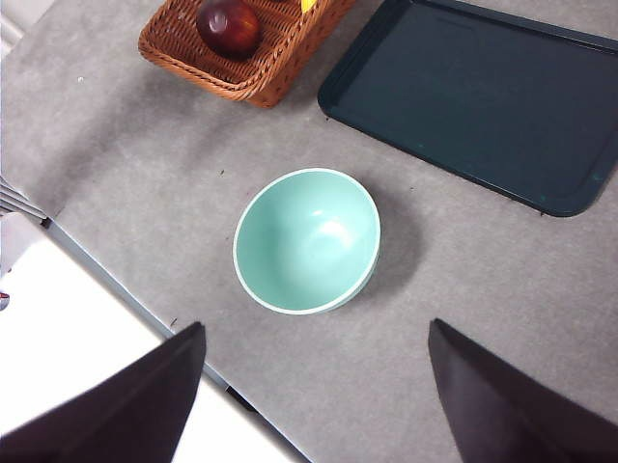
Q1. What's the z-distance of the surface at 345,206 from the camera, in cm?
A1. ~37.8 cm

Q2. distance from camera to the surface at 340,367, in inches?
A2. ~13.5 in

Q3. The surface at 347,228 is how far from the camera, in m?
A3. ~0.382 m

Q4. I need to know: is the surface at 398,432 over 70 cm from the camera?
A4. No

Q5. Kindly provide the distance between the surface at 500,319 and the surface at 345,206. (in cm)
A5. ~15.1 cm

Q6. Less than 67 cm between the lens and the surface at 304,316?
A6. Yes

